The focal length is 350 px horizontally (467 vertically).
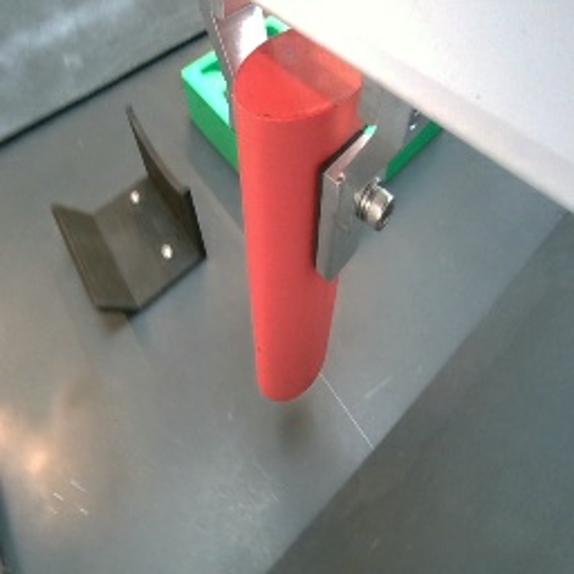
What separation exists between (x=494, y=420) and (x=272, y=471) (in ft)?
0.52

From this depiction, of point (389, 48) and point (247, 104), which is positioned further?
point (247, 104)

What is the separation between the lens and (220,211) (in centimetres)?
38.6

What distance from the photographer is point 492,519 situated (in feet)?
0.59

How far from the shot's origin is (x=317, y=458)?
274mm

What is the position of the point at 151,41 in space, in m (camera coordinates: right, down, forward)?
(-0.189, -0.270, 0.508)

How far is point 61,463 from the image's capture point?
281 mm

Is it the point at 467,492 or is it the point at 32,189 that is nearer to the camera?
the point at 467,492

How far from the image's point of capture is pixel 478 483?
19.9 cm

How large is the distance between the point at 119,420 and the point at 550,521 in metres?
0.29

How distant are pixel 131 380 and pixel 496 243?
0.37 m

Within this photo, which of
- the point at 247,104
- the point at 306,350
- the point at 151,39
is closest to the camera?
the point at 247,104

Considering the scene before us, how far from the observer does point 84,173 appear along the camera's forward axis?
42.2 cm

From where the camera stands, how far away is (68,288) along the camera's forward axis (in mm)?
352

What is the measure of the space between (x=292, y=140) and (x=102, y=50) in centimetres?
50.3

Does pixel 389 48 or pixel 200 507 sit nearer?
pixel 389 48

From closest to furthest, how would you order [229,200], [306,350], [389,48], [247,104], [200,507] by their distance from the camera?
[389,48]
[247,104]
[306,350]
[200,507]
[229,200]

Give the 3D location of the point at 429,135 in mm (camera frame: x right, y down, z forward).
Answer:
(177, -135, 413)

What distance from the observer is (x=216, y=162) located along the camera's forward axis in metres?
0.42

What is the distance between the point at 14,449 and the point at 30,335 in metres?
0.08

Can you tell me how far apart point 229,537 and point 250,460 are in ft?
0.14

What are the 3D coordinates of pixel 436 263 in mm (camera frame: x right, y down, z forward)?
(154, -17, 345)

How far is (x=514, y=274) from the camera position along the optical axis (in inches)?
13.24
